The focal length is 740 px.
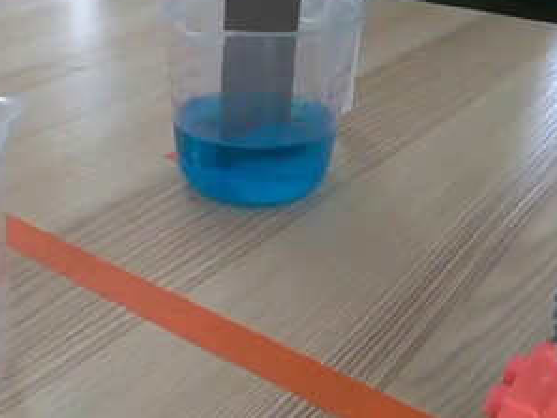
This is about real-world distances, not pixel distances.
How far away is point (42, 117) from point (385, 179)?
0.211 m

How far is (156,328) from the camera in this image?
0.884 ft

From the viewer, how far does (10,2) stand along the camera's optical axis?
27.63 inches

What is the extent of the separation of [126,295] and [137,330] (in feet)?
0.078

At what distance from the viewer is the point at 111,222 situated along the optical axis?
0.339 m

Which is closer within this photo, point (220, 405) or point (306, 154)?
point (220, 405)

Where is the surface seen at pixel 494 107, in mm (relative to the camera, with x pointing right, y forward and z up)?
(138, 508, 65)

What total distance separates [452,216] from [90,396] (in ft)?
0.670

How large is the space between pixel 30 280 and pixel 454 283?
0.573 ft

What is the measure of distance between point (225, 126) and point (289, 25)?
5.9 cm

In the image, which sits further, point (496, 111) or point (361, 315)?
point (496, 111)

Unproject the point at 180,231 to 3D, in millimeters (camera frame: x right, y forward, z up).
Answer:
(-45, 336, -10)

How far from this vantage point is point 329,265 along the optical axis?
1.050 feet

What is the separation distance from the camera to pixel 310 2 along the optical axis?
38.1 centimetres

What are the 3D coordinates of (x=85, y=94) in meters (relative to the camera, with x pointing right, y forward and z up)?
(-0.129, 0.491, 0.076)

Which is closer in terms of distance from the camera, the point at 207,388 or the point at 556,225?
the point at 207,388

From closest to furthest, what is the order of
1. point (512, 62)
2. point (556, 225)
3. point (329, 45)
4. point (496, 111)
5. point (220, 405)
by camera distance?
point (220, 405), point (329, 45), point (556, 225), point (496, 111), point (512, 62)

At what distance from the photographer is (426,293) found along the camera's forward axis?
12.04 inches

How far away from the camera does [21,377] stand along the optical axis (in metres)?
0.240

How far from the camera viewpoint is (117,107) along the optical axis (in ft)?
1.550

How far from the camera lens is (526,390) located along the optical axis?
19.9 cm

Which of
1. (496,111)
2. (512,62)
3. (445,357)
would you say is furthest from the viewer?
(512,62)

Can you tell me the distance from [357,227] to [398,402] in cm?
11.9
